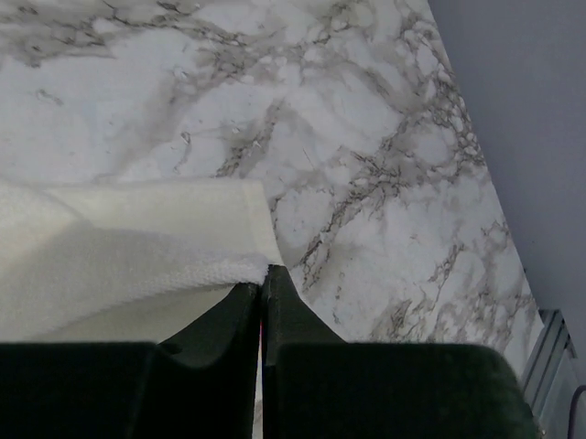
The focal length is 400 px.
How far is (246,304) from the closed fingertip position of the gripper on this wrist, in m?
0.046

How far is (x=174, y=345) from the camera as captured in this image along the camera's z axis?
0.075m

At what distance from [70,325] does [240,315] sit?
0.131 meters

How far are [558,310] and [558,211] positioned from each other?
0.571 ft

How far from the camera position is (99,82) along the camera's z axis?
22.5 centimetres

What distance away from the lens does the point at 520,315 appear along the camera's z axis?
561 mm

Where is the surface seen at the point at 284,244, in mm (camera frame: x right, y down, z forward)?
(-7, 19, 295)

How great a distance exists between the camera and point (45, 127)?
202 millimetres

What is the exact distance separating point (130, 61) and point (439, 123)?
39.0 centimetres

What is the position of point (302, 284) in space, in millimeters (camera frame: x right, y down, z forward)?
(7, 49, 300)

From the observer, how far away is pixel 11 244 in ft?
0.589

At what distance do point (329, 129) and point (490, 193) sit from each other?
0.332 metres

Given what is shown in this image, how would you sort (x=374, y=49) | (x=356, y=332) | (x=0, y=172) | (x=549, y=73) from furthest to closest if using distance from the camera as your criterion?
(x=549, y=73)
(x=374, y=49)
(x=356, y=332)
(x=0, y=172)

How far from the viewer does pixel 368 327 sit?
340 millimetres

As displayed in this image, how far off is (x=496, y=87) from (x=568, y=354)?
442 millimetres

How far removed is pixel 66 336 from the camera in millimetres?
184

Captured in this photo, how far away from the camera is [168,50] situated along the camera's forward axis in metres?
0.260

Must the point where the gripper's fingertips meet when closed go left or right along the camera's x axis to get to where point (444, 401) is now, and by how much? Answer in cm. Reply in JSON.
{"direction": "right", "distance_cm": 2.3}

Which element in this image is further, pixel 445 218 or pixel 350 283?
pixel 445 218

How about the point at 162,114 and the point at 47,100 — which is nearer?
the point at 47,100

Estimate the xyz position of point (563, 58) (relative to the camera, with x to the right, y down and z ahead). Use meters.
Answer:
(0.349, -0.209, 0.519)

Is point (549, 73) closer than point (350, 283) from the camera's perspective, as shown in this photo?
No

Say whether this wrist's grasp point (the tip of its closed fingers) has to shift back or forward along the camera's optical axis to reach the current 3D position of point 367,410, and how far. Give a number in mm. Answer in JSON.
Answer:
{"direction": "back", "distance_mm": 118}

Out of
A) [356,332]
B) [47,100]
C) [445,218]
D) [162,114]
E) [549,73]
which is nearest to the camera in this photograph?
[47,100]

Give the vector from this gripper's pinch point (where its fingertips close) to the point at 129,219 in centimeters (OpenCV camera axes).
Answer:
(-8.1, -2.0, 7.0)

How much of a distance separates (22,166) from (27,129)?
0.066 ft

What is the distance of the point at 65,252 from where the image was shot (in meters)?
0.191
